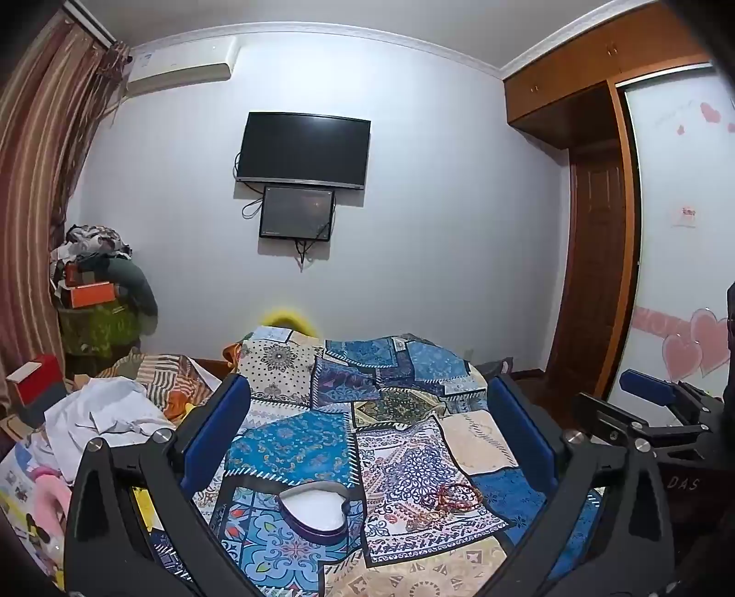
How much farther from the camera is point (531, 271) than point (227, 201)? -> 0.50 metres farther.
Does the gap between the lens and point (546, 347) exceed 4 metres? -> nope
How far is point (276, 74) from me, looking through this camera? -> 1.32 metres or so.
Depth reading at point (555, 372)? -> Approximately 1.92 metres.
